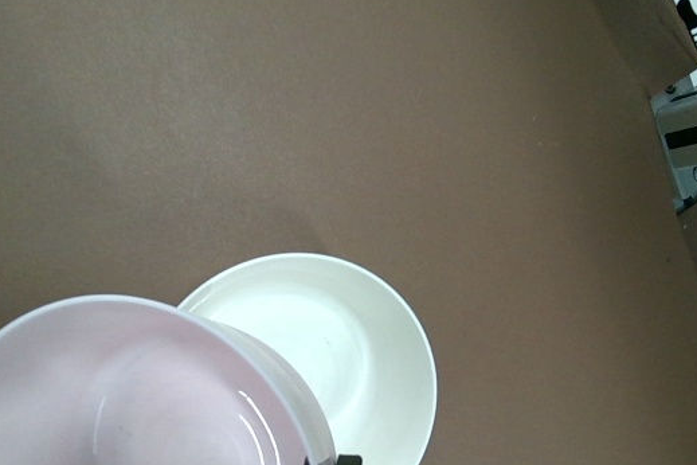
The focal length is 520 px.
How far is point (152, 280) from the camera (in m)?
0.225
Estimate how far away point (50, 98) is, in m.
0.208
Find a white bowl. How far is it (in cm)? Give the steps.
Position in the image: (341, 327)
Edges: (251, 260), (426, 446)
Size in the image = √((426 - 251)² + (446 - 260)²) = 255 px
Actual size ≈ 10.9 cm
Depth = focal length · actual size / size in the image = 520 · 10.9 / 255 = 22.2 cm
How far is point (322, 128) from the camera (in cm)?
24.8
